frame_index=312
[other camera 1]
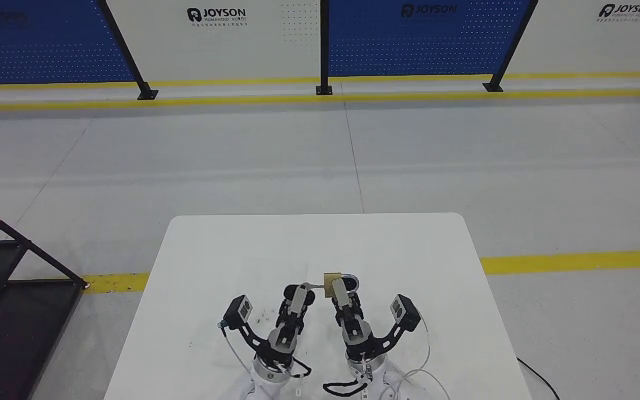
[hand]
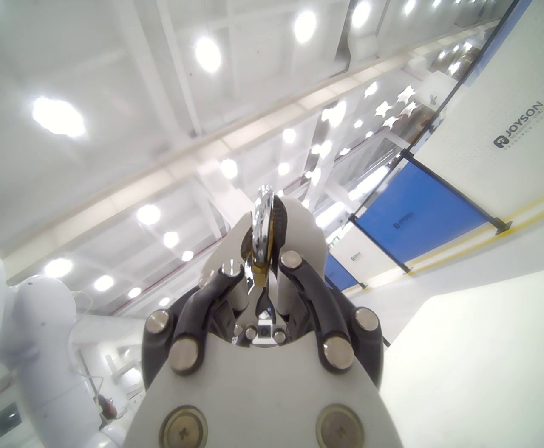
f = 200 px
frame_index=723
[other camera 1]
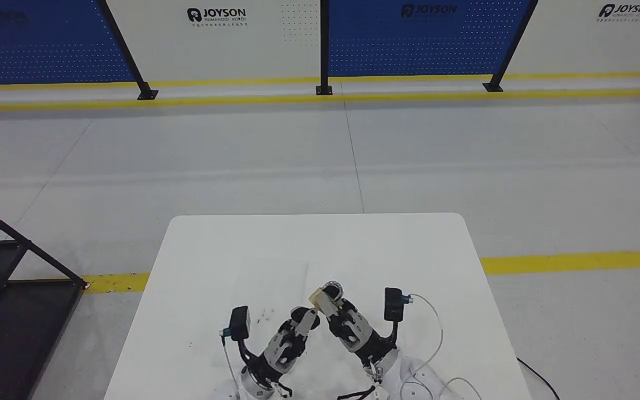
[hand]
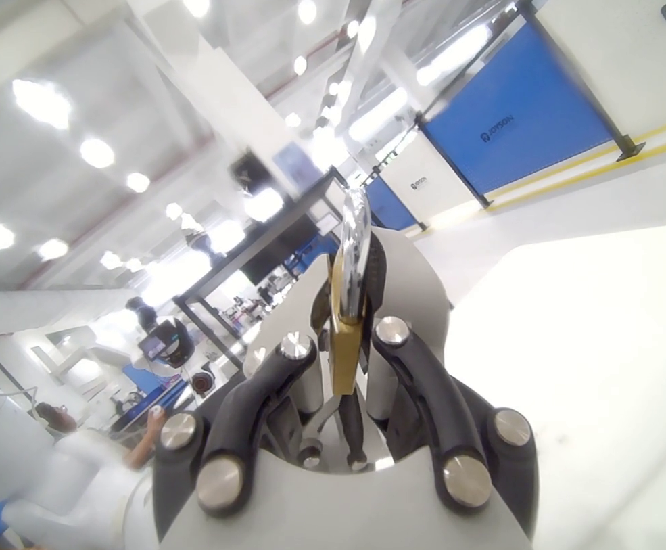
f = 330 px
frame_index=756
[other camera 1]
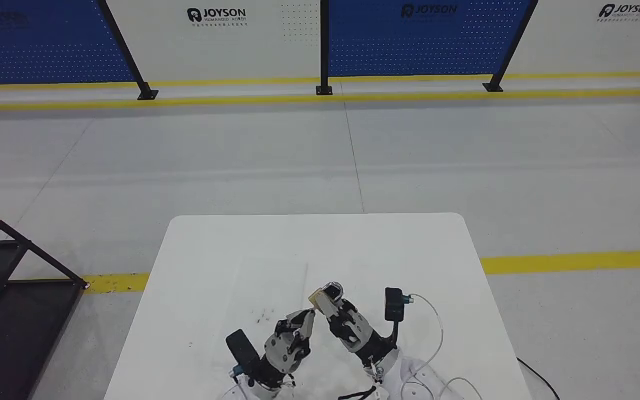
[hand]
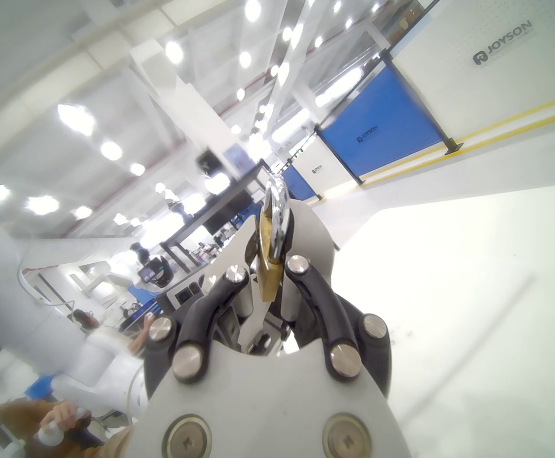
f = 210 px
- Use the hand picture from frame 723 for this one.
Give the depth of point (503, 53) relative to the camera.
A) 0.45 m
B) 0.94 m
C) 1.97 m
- C) 1.97 m
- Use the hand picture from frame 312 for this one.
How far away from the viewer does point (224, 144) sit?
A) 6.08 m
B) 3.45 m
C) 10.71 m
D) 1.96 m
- B) 3.45 m
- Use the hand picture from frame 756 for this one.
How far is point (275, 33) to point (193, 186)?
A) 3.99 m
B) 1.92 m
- A) 3.99 m
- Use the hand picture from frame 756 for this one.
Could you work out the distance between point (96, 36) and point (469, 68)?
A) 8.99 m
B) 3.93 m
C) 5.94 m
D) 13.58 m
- B) 3.93 m
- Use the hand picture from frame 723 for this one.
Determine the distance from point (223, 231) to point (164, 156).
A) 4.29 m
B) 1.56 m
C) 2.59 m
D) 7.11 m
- B) 1.56 m
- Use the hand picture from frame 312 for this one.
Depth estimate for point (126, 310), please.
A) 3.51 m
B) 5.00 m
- B) 5.00 m
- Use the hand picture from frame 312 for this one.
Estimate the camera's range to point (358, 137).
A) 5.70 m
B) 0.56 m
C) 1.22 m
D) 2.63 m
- A) 5.70 m
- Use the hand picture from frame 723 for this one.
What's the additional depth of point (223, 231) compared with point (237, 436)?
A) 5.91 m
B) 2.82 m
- A) 5.91 m
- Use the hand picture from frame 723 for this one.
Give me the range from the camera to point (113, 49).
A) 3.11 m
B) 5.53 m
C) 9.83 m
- A) 3.11 m
